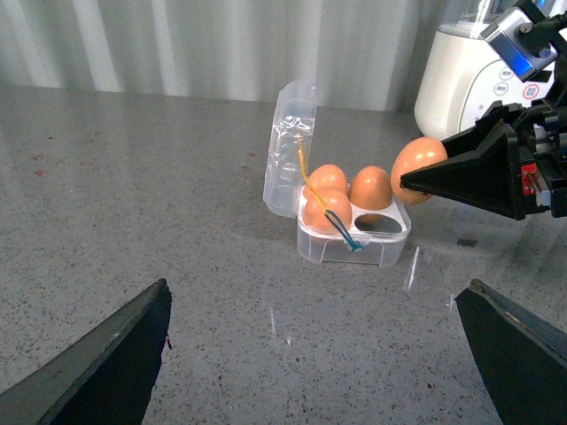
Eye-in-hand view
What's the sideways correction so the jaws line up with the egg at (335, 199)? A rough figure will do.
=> right 4 centimetres
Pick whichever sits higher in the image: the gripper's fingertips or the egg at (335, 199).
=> the egg at (335, 199)
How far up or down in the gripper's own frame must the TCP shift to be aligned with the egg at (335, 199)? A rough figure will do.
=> down 7 centimetres
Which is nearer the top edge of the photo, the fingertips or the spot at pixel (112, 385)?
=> the fingertips
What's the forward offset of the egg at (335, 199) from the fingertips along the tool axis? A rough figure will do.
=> 19 centimetres
